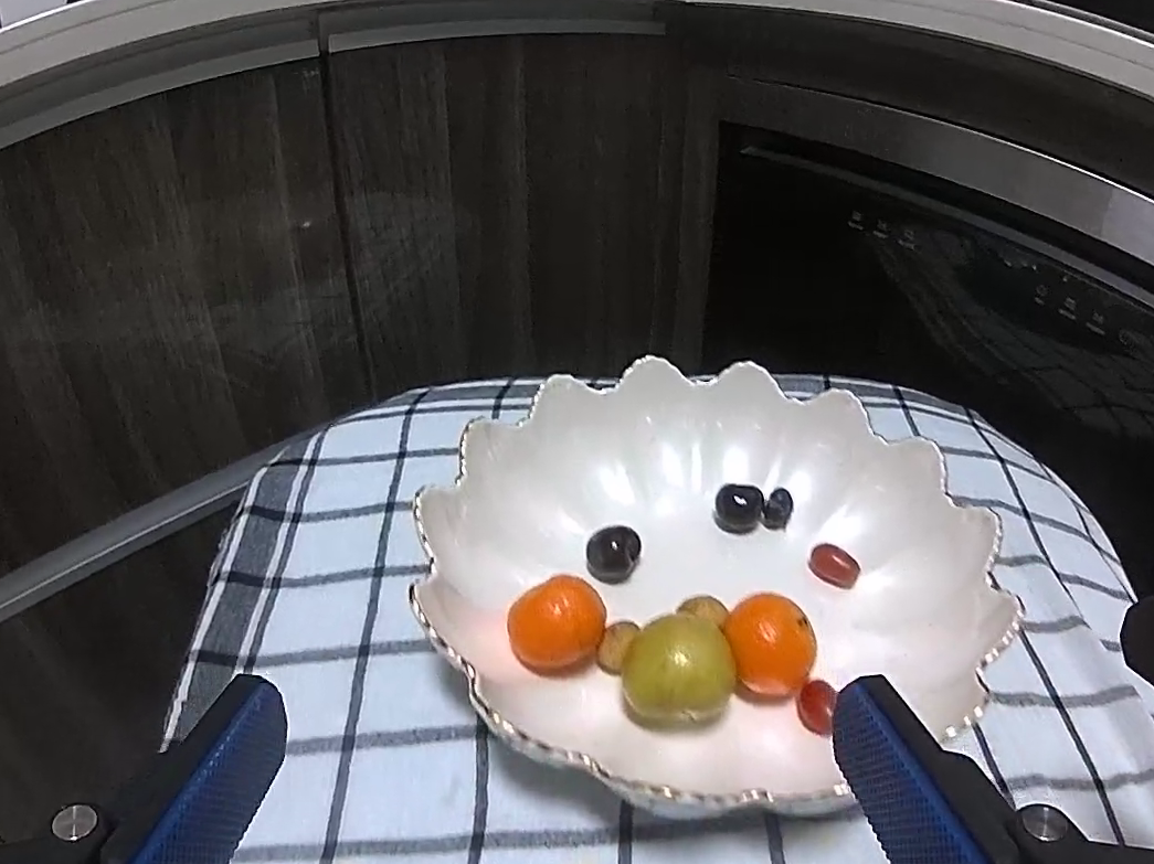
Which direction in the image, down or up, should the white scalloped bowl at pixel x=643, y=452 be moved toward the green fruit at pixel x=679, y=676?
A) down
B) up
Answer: A
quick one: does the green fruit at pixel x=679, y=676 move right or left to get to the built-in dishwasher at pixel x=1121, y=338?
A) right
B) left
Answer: A
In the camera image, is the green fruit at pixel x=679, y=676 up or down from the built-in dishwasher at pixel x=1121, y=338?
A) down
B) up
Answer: A
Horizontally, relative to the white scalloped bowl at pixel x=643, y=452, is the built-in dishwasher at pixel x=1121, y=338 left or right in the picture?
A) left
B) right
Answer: B
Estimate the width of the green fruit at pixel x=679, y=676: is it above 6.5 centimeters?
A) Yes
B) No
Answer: B
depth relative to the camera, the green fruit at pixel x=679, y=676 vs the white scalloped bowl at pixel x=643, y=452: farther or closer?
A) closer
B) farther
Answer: A
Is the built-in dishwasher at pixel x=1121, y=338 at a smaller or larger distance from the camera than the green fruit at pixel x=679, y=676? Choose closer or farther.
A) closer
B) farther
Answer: B
